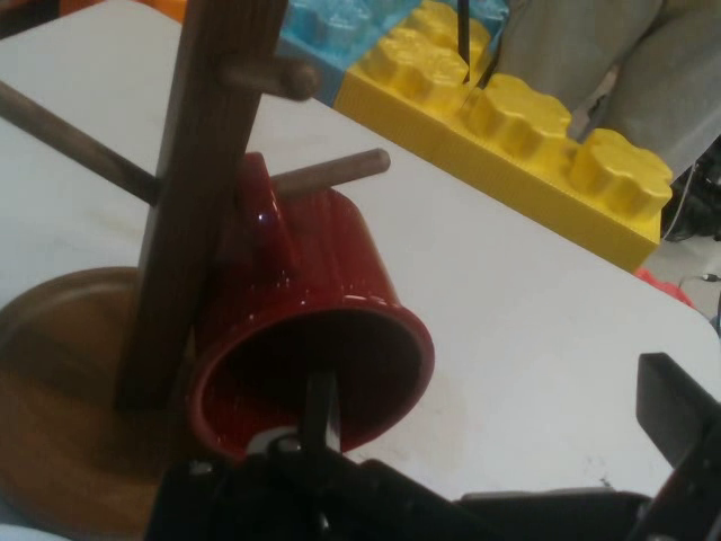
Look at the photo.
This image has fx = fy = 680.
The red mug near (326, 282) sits 0.25 metres from the camera.
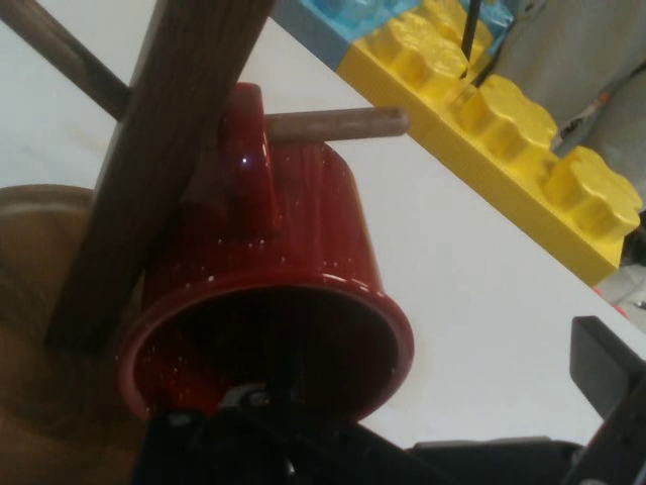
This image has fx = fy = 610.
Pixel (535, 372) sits 0.42 metres from the camera.
